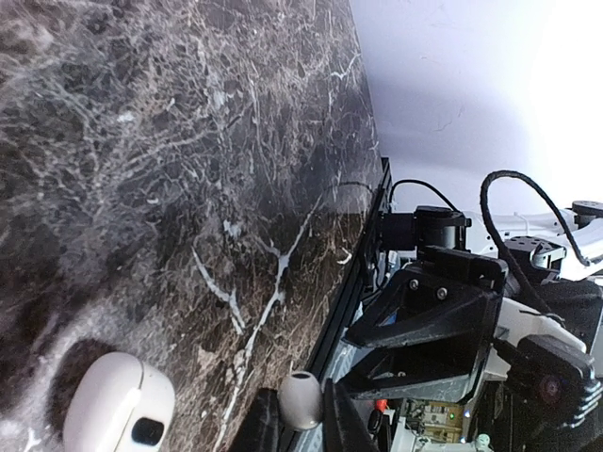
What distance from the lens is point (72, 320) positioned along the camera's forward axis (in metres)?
0.100

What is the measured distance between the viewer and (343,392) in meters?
0.083

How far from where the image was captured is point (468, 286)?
0.524 ft

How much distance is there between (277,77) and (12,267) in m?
0.226

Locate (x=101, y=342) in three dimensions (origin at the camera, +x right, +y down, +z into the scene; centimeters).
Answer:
(-8.0, 4.8, 11.2)

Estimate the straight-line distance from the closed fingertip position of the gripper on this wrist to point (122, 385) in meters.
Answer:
0.066

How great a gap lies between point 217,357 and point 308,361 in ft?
0.474

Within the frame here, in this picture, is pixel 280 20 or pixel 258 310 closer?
pixel 258 310

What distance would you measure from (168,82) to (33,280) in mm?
111

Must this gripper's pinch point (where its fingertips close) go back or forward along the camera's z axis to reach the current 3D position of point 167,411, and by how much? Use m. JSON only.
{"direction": "forward", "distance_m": 0.021}

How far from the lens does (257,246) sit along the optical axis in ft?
0.721

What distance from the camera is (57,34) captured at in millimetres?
86

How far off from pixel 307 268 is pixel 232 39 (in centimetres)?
20.3

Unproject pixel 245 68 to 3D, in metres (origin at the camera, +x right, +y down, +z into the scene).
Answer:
(-0.033, -0.109, 0.202)

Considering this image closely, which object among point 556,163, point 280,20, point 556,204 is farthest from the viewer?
point 556,204

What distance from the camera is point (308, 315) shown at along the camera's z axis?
0.979 ft

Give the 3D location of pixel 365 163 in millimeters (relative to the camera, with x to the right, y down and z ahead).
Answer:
(110, -99, 486)

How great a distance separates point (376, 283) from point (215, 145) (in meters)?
0.404

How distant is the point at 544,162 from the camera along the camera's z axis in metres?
0.528

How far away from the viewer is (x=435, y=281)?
0.175 m

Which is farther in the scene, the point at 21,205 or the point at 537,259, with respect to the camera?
the point at 537,259

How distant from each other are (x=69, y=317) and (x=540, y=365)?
0.214 m

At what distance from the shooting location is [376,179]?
21.79 inches

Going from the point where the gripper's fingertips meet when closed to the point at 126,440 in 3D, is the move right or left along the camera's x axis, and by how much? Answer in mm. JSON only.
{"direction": "left", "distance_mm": 65}

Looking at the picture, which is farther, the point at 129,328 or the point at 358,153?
the point at 358,153

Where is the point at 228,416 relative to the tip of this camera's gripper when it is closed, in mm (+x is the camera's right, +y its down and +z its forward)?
(-45, 71, 93)

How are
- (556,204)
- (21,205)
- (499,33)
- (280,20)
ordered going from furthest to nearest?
(556,204)
(499,33)
(280,20)
(21,205)
